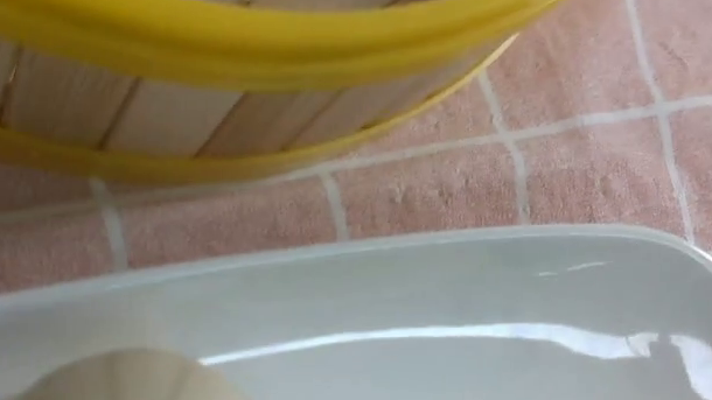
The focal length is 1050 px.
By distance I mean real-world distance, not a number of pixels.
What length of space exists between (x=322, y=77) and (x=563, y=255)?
3.26 inches

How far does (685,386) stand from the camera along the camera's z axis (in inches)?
9.19

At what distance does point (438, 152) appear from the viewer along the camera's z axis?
0.241m

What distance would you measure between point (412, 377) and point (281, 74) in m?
0.080

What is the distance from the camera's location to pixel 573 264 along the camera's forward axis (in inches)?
9.04

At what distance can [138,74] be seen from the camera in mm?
162

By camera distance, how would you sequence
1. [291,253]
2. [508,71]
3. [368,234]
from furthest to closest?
1. [508,71]
2. [368,234]
3. [291,253]

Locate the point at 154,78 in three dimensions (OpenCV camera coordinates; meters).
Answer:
(-0.031, -0.019, 0.164)

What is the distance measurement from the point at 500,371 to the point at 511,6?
0.083 metres

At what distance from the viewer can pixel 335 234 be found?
8.86 inches

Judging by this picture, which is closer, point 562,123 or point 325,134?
point 325,134

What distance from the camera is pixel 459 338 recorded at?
0.222 meters

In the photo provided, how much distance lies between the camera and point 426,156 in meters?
0.240

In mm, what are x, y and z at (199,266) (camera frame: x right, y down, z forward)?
(-29, 12, 194)

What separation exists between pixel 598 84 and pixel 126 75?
0.142 meters

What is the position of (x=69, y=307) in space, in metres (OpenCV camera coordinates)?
(-0.050, 0.019, 0.181)

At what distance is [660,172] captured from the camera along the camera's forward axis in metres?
0.268

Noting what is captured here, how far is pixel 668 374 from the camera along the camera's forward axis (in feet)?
0.768

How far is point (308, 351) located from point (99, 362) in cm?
4.9

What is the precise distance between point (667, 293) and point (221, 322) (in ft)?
0.327

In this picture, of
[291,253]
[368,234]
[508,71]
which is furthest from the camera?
[508,71]

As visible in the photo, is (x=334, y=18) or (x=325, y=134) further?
(x=325, y=134)

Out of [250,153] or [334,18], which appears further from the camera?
[250,153]
